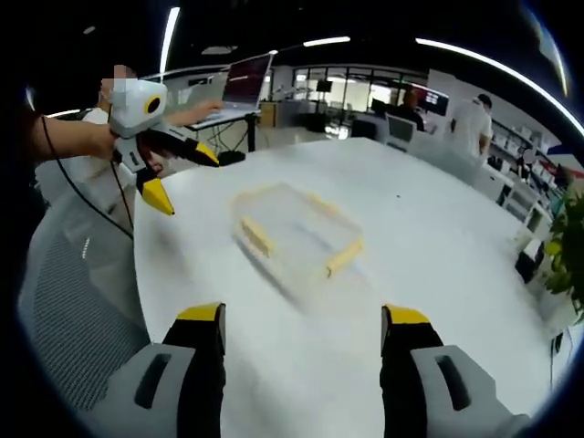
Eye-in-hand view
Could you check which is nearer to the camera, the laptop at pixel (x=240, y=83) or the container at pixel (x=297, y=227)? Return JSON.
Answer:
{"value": "container"}
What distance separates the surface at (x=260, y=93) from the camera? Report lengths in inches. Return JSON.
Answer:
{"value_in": 22.7}
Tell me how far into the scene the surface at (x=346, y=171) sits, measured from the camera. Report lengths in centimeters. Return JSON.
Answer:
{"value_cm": 57.0}
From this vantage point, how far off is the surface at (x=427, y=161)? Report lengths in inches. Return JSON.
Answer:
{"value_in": 33.6}
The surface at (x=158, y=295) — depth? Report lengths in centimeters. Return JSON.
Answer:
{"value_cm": 20.1}
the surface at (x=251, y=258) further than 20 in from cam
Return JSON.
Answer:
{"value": false}
